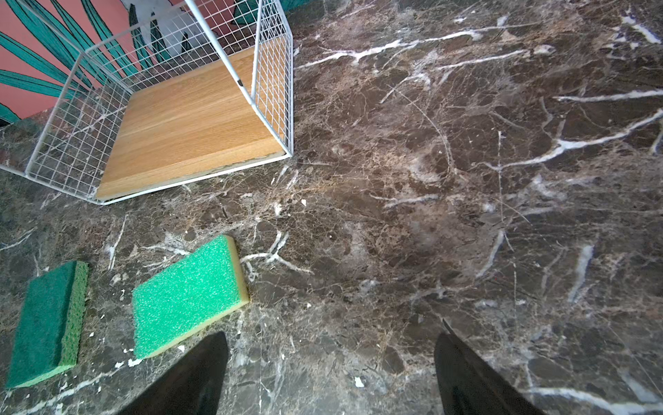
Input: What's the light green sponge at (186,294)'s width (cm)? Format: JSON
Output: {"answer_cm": 7.3}
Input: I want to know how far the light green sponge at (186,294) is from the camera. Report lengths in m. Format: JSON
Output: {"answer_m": 0.230}
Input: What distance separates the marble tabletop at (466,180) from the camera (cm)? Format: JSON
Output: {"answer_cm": 20.9}
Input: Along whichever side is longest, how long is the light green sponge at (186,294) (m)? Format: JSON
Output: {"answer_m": 0.120}
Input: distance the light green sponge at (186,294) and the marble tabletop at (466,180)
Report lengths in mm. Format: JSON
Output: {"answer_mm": 284}
